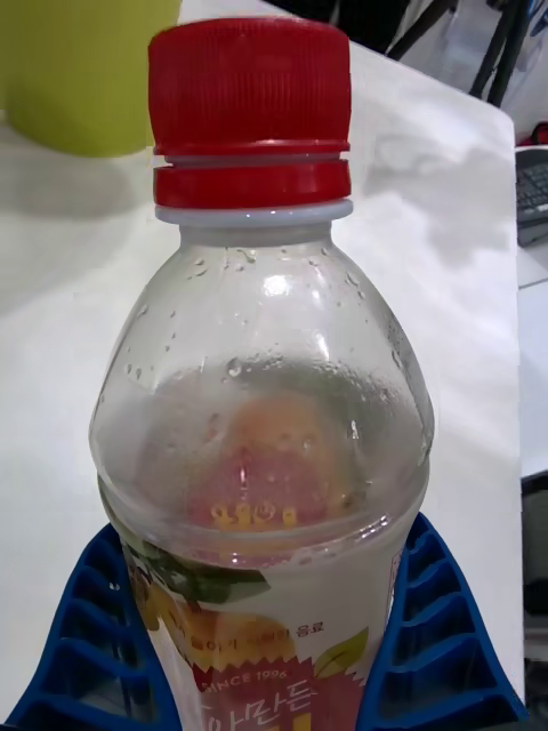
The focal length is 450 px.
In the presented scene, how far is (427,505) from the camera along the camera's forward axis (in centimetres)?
32.6

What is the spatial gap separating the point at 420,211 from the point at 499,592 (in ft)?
1.334

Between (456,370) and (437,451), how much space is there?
89mm

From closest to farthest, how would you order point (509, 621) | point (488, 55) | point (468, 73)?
point (509, 621) < point (488, 55) < point (468, 73)

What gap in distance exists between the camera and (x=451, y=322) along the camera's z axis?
0.439 m

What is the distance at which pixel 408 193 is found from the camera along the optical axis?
0.543 meters

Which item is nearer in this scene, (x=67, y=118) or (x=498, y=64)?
(x=67, y=118)

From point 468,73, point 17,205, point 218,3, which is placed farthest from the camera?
point 468,73

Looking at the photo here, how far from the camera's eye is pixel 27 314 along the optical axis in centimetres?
32.6

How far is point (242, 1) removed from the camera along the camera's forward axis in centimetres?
72.7

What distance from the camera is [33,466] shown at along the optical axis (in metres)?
0.272

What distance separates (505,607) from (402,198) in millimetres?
433

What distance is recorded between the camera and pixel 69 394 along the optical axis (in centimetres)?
30.1

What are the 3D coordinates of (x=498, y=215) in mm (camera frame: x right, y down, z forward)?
(288, -195, 569)

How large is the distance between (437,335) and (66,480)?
33.5 centimetres

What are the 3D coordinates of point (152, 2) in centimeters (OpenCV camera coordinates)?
(-9.4, -28.6, 34.9)

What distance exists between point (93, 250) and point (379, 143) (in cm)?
41.6

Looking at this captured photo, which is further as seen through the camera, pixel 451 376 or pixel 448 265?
pixel 448 265

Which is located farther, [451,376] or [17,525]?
[451,376]

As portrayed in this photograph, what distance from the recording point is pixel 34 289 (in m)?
0.338

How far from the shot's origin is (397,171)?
1.851ft

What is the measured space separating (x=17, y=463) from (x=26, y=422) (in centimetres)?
2.7

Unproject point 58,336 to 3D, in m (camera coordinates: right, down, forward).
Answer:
(-0.154, -0.023, 0.323)
